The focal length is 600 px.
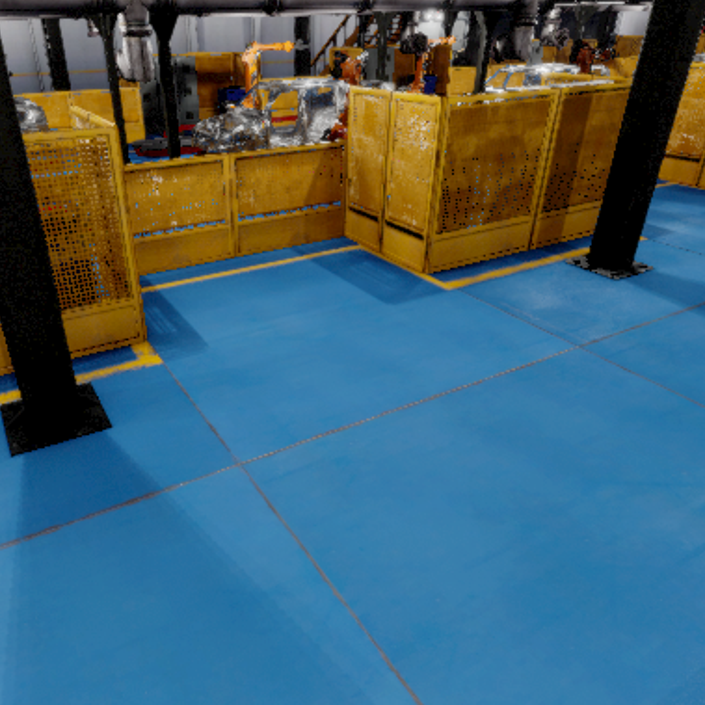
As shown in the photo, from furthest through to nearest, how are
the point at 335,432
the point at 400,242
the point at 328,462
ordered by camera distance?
the point at 400,242 > the point at 335,432 > the point at 328,462

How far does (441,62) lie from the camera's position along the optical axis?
77.1ft

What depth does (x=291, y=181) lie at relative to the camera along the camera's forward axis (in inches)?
352

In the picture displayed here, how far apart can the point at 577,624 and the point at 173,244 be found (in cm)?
678

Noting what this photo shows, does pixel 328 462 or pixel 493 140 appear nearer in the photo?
pixel 328 462

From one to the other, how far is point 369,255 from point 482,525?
5.56 metres

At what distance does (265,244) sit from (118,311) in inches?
135

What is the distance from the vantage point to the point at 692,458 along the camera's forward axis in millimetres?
5110

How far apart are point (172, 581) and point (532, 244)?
772 cm

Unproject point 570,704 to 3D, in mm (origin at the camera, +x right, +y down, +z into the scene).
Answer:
(1097, 1815, 3188)

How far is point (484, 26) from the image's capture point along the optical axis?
14.2 metres

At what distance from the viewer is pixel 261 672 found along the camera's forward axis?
316 centimetres

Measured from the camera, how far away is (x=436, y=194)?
7.99 metres

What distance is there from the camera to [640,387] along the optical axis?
605cm

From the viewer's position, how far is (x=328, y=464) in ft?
15.6

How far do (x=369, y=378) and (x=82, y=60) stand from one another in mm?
31572

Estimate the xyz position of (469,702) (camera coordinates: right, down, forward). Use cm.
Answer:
(59, 182, 314)

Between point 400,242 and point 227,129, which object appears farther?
point 227,129

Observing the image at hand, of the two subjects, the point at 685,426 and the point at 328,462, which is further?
the point at 685,426

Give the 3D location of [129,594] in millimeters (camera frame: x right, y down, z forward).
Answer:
(-1395, 1506, 3516)

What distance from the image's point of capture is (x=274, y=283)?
803 centimetres

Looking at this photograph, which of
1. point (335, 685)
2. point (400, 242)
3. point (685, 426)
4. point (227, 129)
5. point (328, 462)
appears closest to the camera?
point (335, 685)

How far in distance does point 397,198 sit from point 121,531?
6.19 meters
